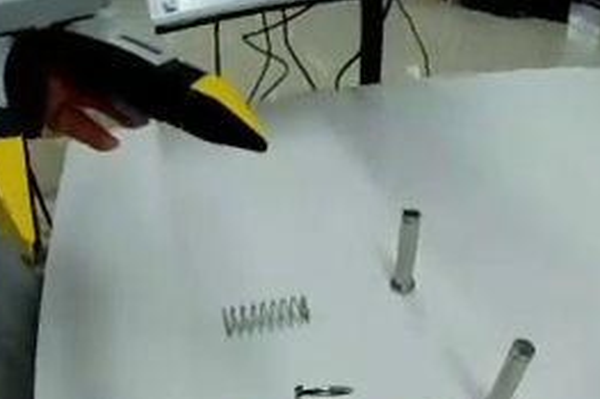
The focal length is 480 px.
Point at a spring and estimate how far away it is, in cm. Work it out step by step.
Location: (272, 315)
Opposite edges: (224, 322), (309, 308)
Span in pixels = √((309 - 224)² + (322 - 308)²) = 86 px
Actual span ≈ 5.4 cm
Distance from the camera = focal length · actual span / span in pixels = 480 · 5.4 / 86 = 30.1 cm
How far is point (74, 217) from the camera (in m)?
0.386
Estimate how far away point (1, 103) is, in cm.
17.0
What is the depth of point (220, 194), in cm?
40.8
